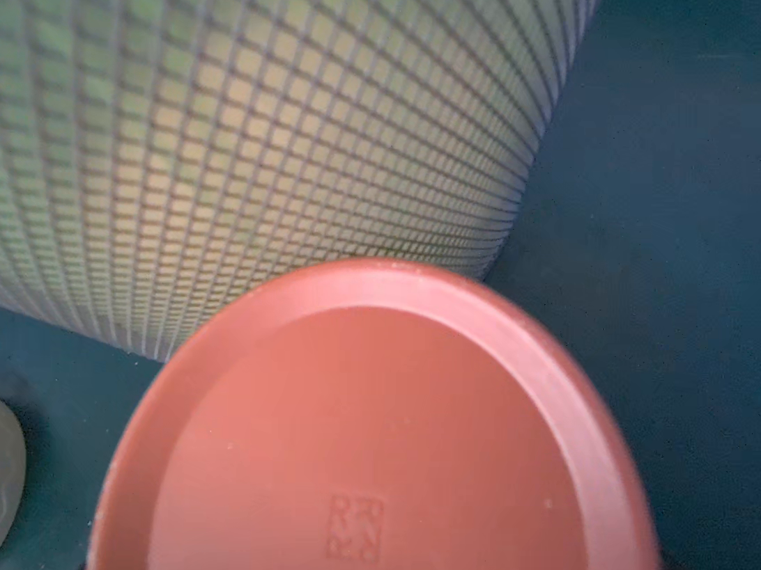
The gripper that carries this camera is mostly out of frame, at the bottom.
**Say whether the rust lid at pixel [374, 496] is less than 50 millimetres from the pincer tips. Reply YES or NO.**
YES

